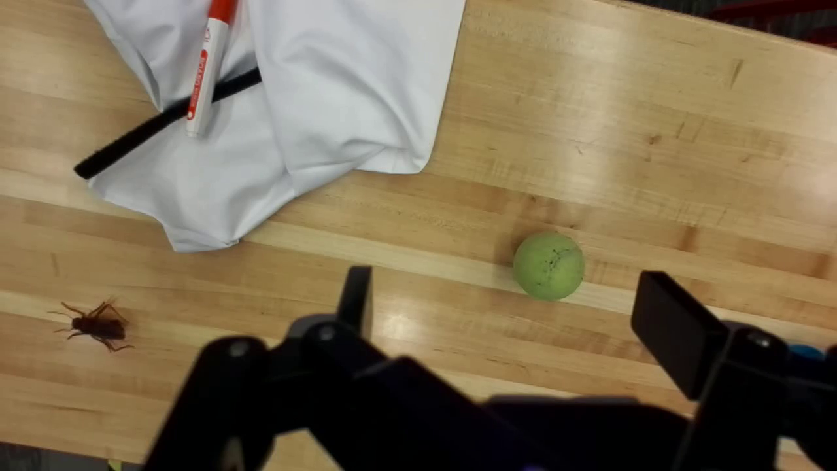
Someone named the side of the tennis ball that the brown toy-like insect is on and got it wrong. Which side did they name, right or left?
right
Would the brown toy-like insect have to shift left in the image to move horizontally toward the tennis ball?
no
